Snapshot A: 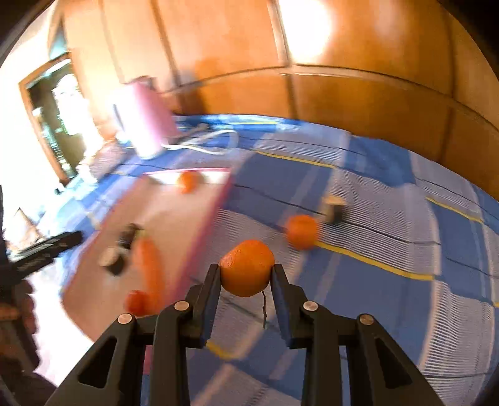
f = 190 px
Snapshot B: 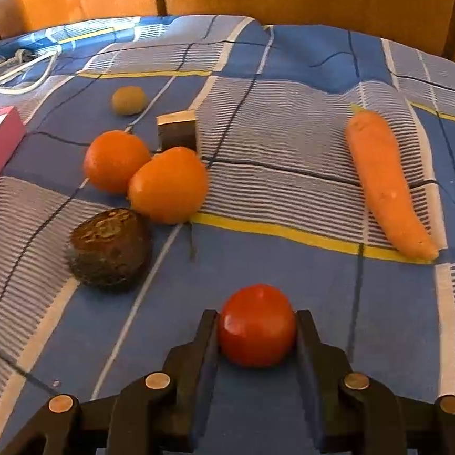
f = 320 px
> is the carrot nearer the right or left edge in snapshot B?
right
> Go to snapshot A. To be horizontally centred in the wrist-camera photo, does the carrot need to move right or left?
right
